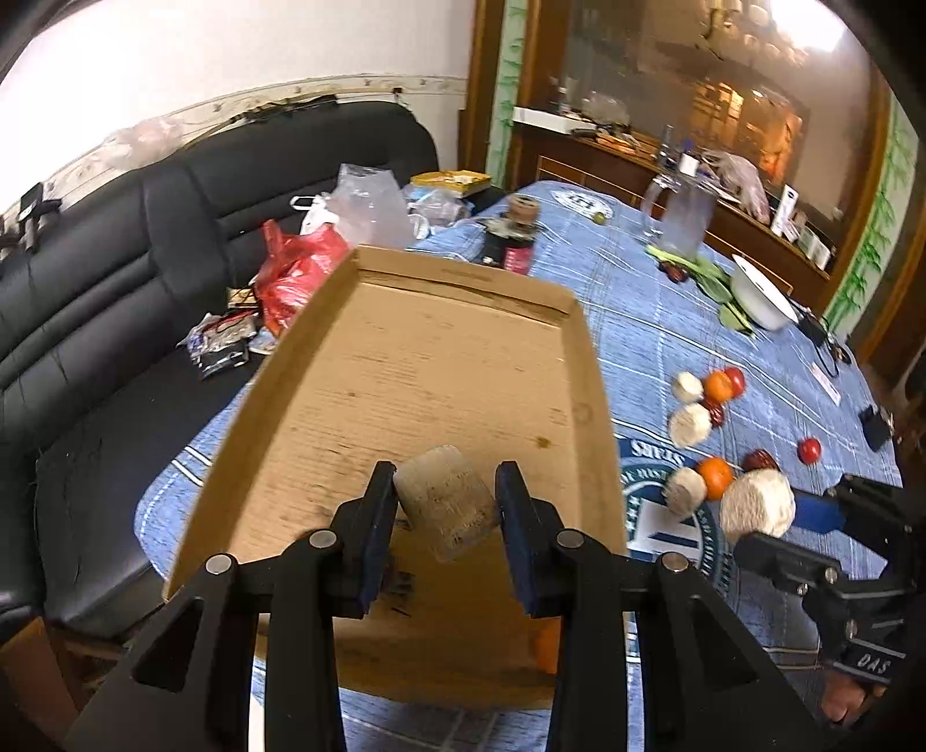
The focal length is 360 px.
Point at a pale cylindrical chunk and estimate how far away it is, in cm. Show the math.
Pixel: (446, 502)
Edges: (408, 522), (483, 478)
Apparent span = √((483 − 408)² + (522 − 478)²) = 87 px
True span ≈ 2.7 cm
Depth = focal length × true span ÷ apparent span = 360 × 2.7 ÷ 87 = 11.2 cm
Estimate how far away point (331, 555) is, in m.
0.07
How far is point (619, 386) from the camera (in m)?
0.28
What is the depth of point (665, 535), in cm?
18.8
